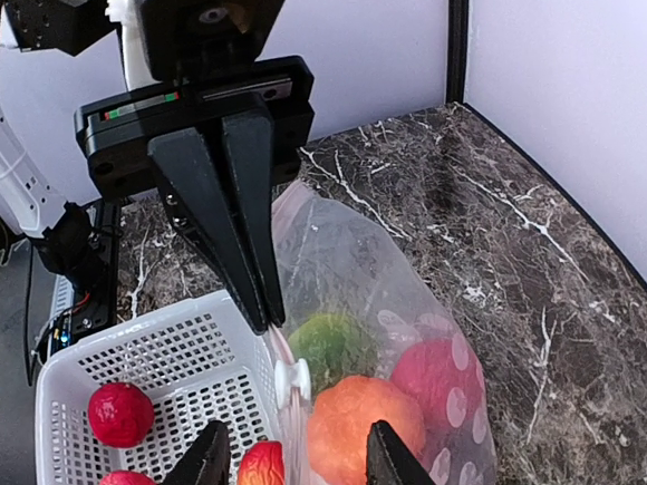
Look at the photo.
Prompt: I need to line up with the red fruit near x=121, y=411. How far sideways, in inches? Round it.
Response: left by 7 inches

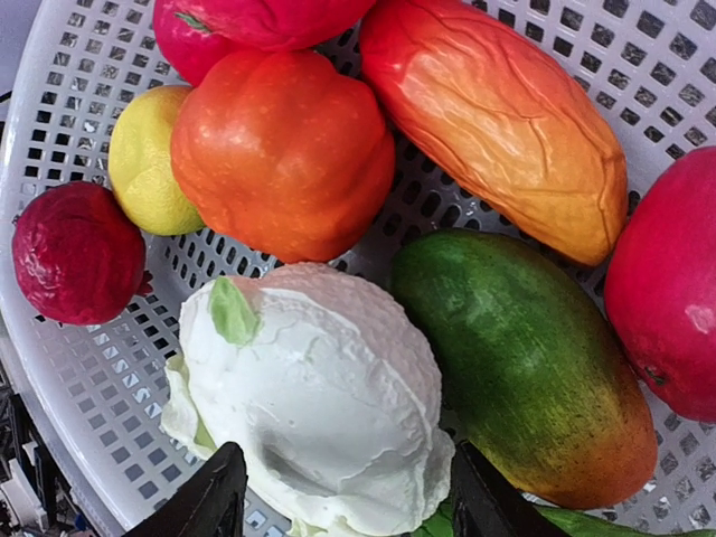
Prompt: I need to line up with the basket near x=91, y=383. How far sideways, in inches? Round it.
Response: left by 5 inches

